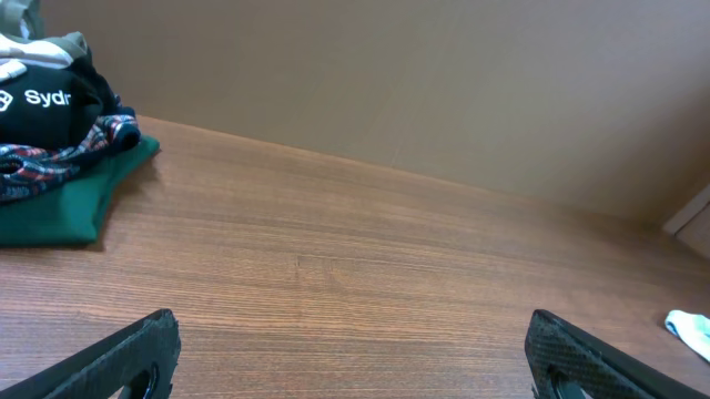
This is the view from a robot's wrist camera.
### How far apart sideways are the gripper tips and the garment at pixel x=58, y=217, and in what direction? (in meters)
From here, 0.24 meters left.

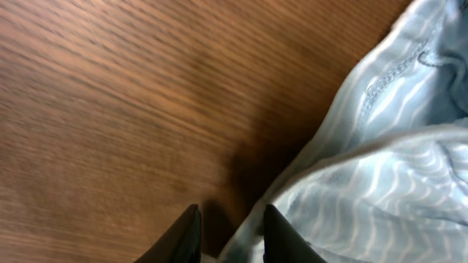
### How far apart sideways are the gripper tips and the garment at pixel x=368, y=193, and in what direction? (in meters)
From here, 0.07 meters right.

